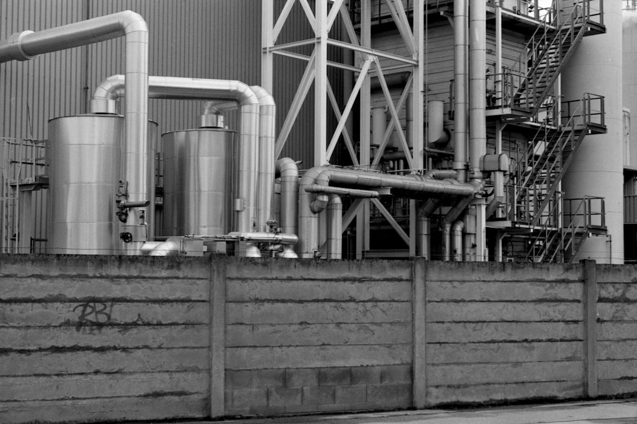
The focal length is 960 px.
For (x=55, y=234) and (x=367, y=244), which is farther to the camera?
(x=367, y=244)

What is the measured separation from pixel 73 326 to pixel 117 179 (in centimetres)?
1039

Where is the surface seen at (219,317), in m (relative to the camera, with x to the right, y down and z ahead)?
(-1.45, 1.55, 14.13)

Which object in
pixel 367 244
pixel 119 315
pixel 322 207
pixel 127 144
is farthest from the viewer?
pixel 367 244

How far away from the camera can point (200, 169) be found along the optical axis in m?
25.5

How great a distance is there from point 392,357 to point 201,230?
10894 mm

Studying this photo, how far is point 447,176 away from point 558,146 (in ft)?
17.7

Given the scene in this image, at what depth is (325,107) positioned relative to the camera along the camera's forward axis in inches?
1172

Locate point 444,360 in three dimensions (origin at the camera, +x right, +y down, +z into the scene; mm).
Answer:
(2073, 2439, 15789)

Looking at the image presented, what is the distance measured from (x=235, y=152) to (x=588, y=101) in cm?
1365

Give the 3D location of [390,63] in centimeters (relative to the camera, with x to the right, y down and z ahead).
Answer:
(248, -509, 3297)

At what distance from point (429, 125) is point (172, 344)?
64.2ft

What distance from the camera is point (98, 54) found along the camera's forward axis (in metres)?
26.9

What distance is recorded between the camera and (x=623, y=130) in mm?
45000

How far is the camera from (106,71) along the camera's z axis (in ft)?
88.8

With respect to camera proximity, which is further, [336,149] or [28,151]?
[336,149]

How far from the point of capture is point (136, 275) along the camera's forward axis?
13.7 metres

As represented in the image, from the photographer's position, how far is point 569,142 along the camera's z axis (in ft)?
110

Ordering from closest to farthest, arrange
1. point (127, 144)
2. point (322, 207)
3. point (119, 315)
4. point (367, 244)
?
point (119, 315) < point (127, 144) < point (322, 207) < point (367, 244)

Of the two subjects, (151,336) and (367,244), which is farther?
(367,244)

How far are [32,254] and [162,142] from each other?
13.5m

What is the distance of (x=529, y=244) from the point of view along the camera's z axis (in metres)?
34.4

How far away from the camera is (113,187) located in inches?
913
